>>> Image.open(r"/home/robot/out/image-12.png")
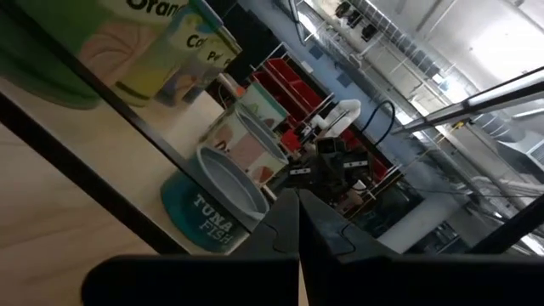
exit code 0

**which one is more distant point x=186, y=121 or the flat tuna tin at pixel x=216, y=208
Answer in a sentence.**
Point x=186, y=121 is deeper.

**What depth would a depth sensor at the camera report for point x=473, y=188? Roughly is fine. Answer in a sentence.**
I'd say 12 feet.

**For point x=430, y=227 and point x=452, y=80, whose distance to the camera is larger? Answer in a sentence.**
Point x=430, y=227 is further.

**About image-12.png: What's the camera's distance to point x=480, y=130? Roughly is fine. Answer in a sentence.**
The depth is 11 feet.

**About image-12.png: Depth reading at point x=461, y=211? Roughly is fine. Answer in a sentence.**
It's roughly 14 feet from the lens.

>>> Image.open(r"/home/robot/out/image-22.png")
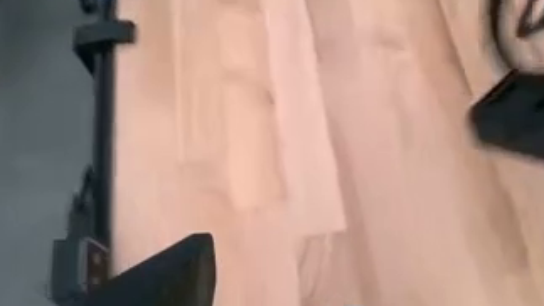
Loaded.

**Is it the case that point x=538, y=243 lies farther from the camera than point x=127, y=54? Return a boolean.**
false

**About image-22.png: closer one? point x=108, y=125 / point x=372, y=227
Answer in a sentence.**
Point x=372, y=227 is closer.

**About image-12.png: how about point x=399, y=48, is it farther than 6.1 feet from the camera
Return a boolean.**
true

